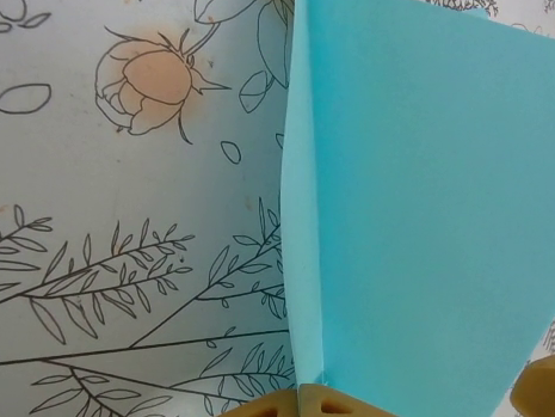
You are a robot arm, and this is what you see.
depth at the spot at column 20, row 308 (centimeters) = 7.7
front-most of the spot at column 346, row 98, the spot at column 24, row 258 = spot at column 24, row 258
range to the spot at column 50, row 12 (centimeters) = 7.6
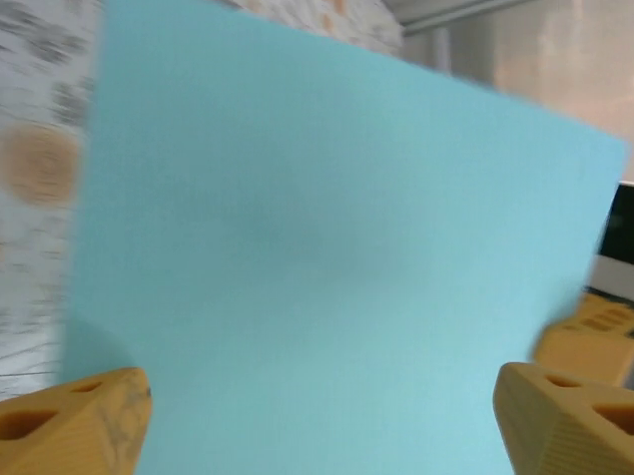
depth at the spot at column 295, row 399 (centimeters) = 11.4
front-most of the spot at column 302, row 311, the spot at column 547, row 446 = spot at column 547, row 446
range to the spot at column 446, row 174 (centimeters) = 11.7
